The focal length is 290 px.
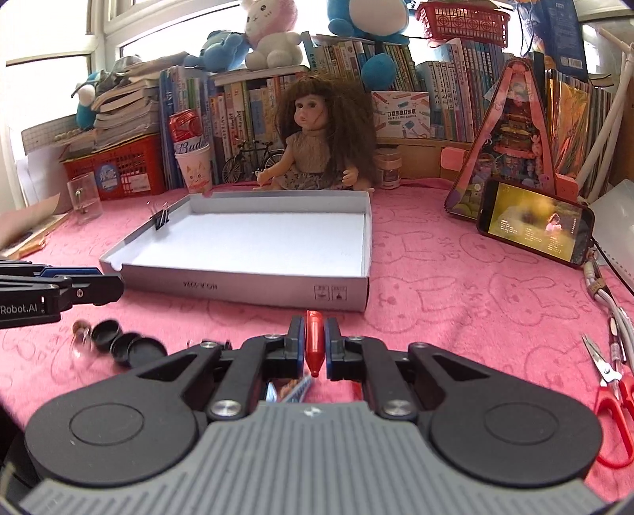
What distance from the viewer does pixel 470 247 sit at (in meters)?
0.34

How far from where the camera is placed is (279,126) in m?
0.54

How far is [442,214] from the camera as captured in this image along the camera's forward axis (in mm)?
432

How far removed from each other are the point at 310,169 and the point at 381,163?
0.435 feet

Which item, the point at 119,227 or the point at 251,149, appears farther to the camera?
the point at 251,149

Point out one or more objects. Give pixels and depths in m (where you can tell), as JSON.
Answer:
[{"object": "black binder clip", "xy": [161, 220], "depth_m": 0.398}, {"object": "red marker", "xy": [315, 341]}, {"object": "shallow white box", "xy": [246, 287], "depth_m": 0.256}, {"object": "pink triangular toy house", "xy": [511, 131], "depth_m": 0.320}, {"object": "phone", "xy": [535, 224], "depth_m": 0.307}]

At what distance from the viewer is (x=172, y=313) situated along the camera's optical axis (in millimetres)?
256

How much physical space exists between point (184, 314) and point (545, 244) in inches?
17.00

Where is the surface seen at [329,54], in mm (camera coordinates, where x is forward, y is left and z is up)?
(544, -35, 434)

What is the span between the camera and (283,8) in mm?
516

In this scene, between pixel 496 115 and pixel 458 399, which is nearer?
pixel 458 399

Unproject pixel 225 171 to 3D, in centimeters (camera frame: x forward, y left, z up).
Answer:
(64.6, 20.3, 18.6)

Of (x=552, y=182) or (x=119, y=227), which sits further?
(x=119, y=227)

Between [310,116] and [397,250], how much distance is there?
0.29 meters

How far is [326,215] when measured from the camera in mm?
438

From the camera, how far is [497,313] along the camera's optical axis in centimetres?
22.7

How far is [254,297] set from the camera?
25.9 centimetres

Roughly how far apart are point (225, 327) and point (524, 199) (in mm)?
388
